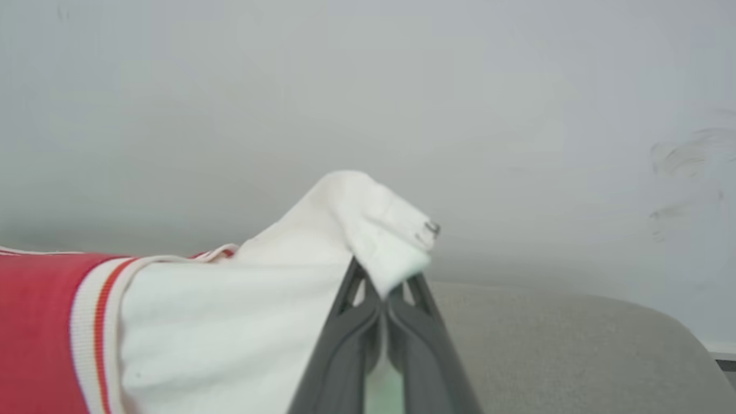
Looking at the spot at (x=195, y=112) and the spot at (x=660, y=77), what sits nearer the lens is the spot at (x=660, y=77).
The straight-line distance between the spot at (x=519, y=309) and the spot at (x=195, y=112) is 465 mm.
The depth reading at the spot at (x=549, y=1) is 400 mm.
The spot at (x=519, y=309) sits 419 mm from the camera.
